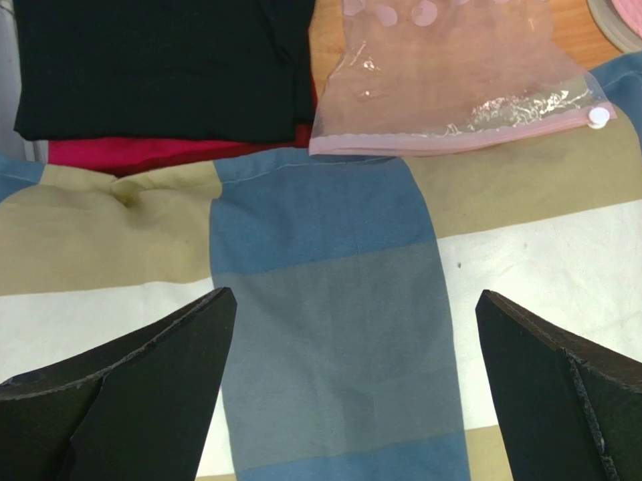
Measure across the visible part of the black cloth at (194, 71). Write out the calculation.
Real span ≈ 28.8 cm
Edge pixels: (21, 71), (309, 71)
Span in pixels = 309 − 21 = 288 px
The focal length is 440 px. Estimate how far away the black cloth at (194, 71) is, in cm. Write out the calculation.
Depth = focal length × real span ÷ span in pixels = 440 × 28.8 ÷ 288 = 44.0 cm
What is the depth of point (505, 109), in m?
0.387
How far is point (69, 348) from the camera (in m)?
0.303
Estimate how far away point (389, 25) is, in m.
0.479
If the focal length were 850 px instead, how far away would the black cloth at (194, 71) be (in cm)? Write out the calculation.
Depth = focal length × real span ÷ span in pixels = 850 × 28.8 ÷ 288 = 85.0 cm
